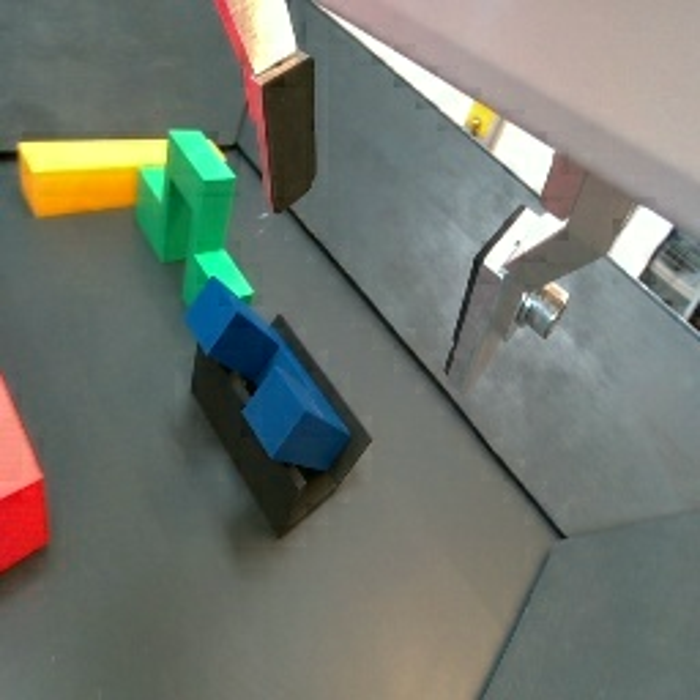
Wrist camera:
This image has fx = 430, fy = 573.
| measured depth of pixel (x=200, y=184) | 34.3 cm |
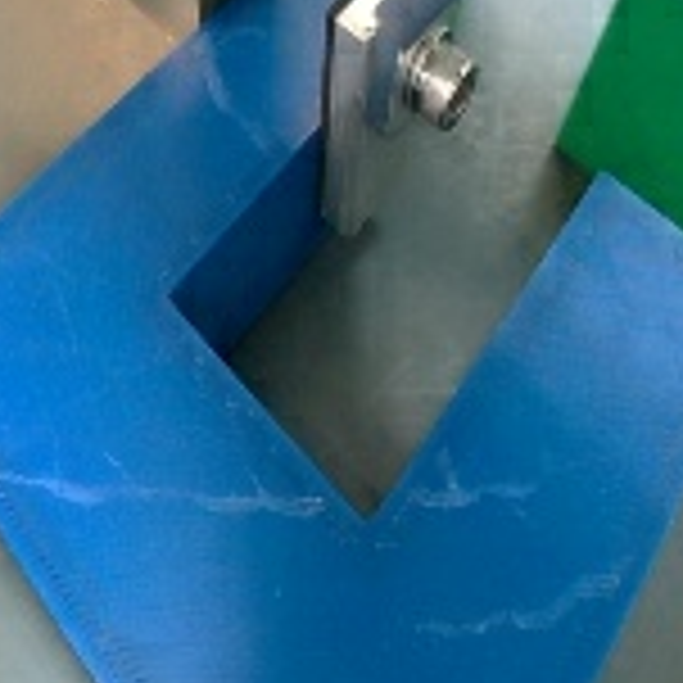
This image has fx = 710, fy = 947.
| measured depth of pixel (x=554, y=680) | 9.4 cm |
